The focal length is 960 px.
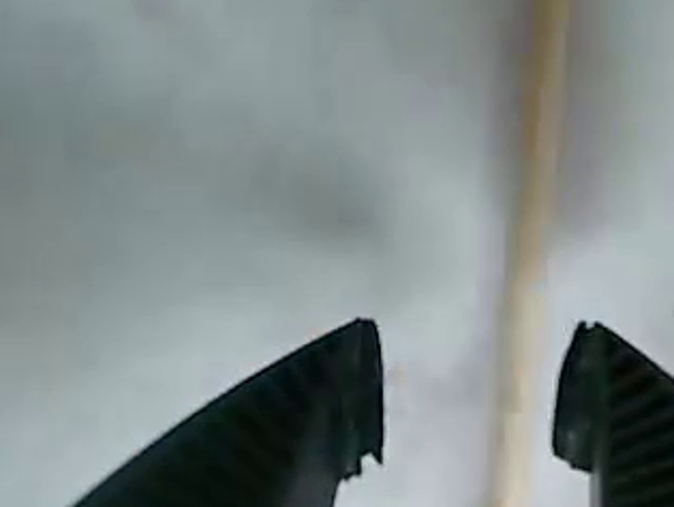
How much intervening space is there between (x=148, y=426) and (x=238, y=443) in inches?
2.69

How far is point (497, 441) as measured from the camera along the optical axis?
0.574 ft

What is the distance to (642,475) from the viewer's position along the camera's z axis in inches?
3.92

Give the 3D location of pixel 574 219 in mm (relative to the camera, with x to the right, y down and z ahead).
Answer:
(41, -6, 165)

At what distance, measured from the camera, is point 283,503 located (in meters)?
0.101

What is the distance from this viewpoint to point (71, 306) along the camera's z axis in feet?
0.549

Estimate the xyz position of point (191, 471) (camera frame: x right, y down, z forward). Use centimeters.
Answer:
(-1.5, 2.3, 10.4)

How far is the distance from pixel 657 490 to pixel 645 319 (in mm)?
76

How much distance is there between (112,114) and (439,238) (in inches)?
2.27

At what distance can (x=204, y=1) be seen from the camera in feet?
0.508

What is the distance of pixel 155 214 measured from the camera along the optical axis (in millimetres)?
164

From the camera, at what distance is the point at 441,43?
157mm

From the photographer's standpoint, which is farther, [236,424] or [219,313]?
[219,313]

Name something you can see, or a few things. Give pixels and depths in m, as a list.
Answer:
- loose chopstick (540, 105): 0.160 m

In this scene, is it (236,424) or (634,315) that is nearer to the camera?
(236,424)

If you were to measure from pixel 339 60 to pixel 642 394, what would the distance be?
0.245ft

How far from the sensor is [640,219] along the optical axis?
0.165 meters
